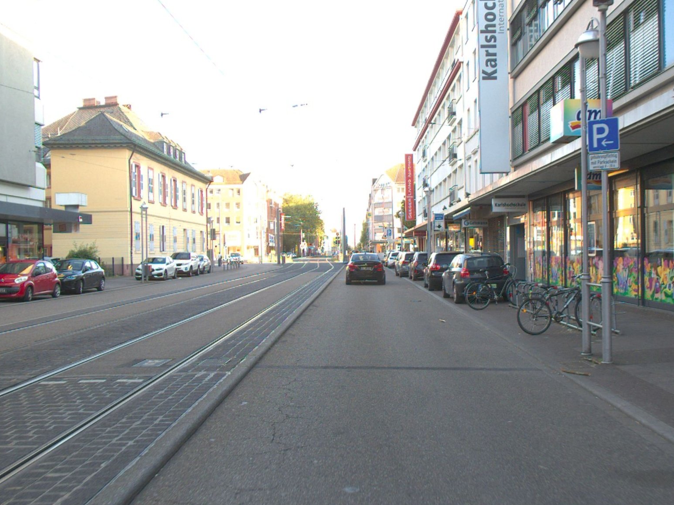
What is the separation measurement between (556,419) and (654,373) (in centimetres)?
266

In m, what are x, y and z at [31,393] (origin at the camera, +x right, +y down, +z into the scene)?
(-3.33, 1.47, 7.94)

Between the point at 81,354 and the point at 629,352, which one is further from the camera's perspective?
the point at 81,354

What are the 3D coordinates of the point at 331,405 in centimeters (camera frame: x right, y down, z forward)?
(-5, 148, 724)

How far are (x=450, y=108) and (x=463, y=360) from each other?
4289cm

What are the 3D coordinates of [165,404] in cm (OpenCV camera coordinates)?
(-169, 143, 709)

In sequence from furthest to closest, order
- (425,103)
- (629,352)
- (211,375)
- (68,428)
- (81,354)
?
(425,103) → (81,354) → (629,352) → (211,375) → (68,428)

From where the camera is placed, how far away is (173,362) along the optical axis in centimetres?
987

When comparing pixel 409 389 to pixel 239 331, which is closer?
pixel 409 389

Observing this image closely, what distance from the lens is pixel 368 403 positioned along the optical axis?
7.33 meters

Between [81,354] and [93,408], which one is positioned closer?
[93,408]

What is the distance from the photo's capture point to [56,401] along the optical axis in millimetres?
7427

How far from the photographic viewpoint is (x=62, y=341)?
12573 millimetres

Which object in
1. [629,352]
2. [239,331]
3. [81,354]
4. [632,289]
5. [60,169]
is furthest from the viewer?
[60,169]

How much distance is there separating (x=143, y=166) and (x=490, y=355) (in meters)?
47.6

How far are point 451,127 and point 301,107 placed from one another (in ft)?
101

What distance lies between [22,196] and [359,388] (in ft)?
105

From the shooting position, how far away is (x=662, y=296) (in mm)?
15545

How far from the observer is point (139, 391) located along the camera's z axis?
306 inches

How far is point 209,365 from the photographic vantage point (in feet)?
31.5

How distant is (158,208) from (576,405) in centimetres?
5413

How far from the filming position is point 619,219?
68.3ft

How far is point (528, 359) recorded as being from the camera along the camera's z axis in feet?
33.3
